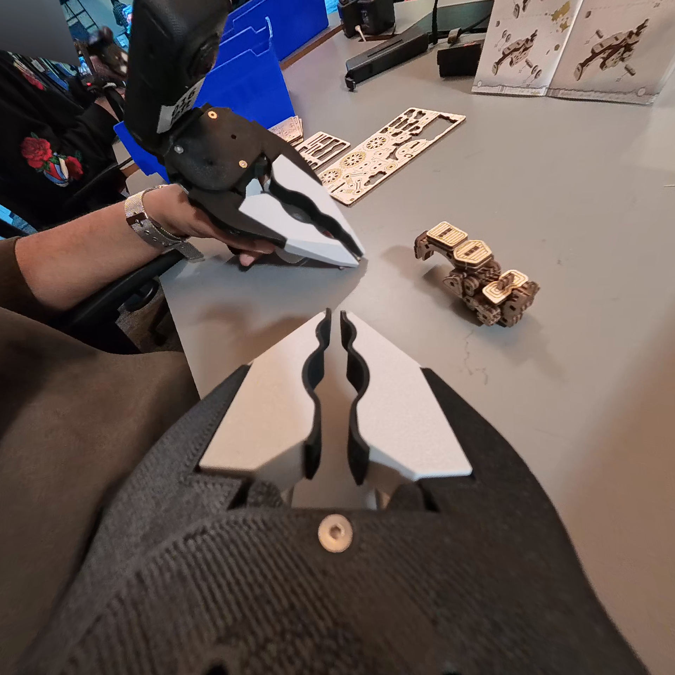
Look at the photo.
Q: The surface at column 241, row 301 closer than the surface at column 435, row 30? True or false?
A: true
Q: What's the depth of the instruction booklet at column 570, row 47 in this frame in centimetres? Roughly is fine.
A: Looks like 26 centimeters.
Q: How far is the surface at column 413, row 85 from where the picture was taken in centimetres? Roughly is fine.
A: Roughly 40 centimeters.
